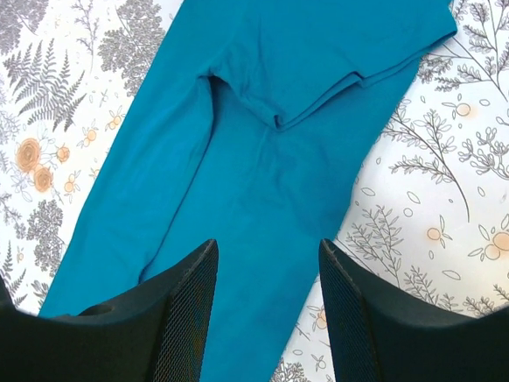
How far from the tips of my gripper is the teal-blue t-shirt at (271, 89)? about 17.8 cm
